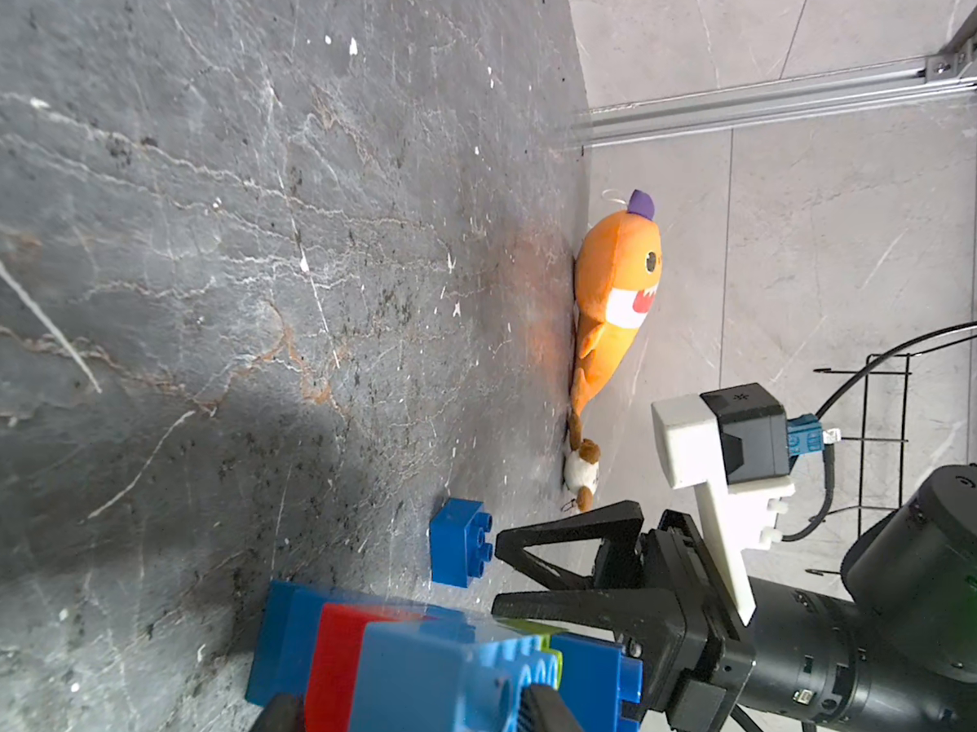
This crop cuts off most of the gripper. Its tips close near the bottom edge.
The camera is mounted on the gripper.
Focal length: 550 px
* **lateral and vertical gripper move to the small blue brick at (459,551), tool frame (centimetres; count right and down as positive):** [+2.5, +9.1]
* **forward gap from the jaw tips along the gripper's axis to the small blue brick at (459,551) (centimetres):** 15.3
